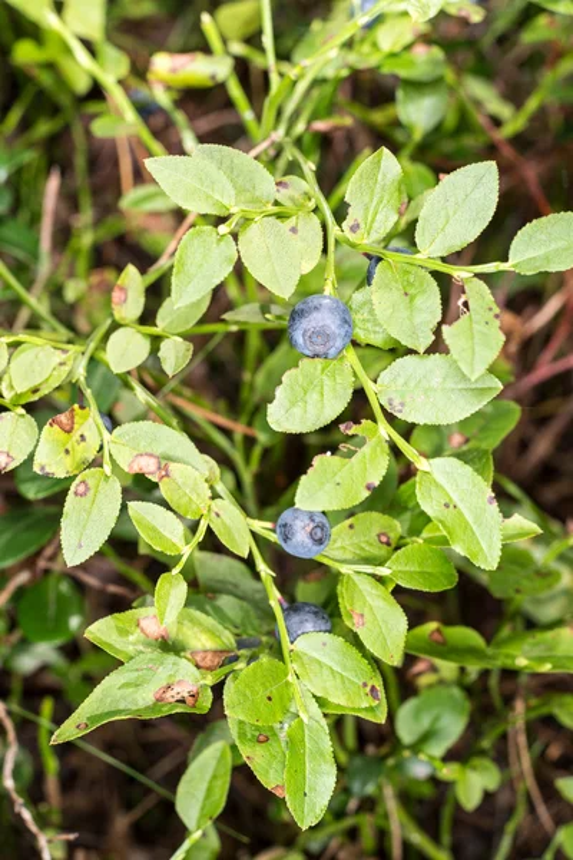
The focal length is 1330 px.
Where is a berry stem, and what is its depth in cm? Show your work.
Pixel: (325, 215)
Opposite edges: (288, 141), (335, 293)
Apparent size = sqrt((335 - 288)**2 + (293 - 141)**2) = 159 px
Actual size ~ 2.1 cm
Depth = focal length * actual size / apparent size = 1330 * 2.1 / 159 = 17.6 cm
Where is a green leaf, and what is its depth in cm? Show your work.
Pixel: (139, 695)
Opposite edges: (53, 736), (199, 675)
Apparent size = sqrt((199 - 53)**2 + (736 - 675)**2) = 158 px
Actual size ~ 1.9 cm
Depth = focal length * actual size / apparent size = 1330 * 1.9 / 158 = 16.0 cm
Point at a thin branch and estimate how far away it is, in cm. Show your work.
Pixel: (529, 768)
Opposite edges: (517, 695), (547, 834)
Apparent size = sqrt((547 - 517)**2 + (834 - 695)**2) = 142 px
Actual size ~ 2.5 cm
Depth = focal length * actual size / apparent size = 1330 * 2.5 / 142 = 23.4 cm
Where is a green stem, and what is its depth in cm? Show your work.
Pixel: (272, 602)
Opposite edges: (221, 482), (307, 717)
Apparent size = sqrt((307 - 221)**2 + (717 - 482)**2) = 250 px
Actual size ~ 3.2 cm
Depth = focal length * actual size / apparent size = 1330 * 3.2 / 250 = 17.0 cm
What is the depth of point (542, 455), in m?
0.286
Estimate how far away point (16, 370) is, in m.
0.171
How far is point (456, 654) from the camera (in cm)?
19.3
